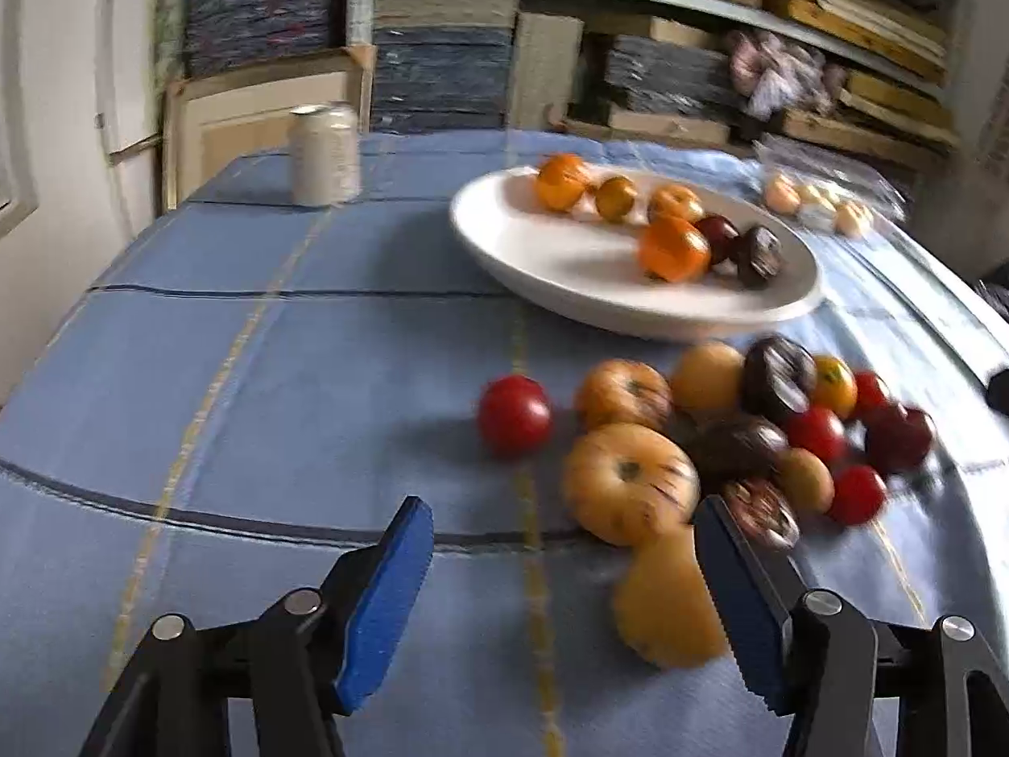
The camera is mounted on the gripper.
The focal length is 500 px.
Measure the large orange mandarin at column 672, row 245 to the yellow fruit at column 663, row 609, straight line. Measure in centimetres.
22.4 cm

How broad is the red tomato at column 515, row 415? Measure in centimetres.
3.0 cm

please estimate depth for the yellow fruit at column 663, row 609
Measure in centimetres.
12.8 cm

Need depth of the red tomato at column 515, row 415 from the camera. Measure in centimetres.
19.0 cm

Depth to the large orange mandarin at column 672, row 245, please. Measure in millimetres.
293 mm

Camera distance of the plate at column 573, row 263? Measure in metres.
0.327 m

